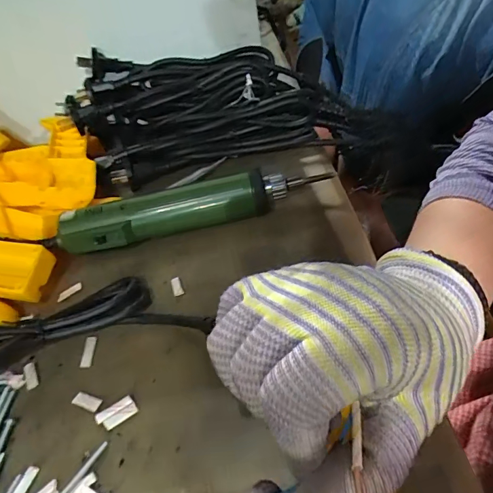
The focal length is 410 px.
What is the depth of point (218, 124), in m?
0.412
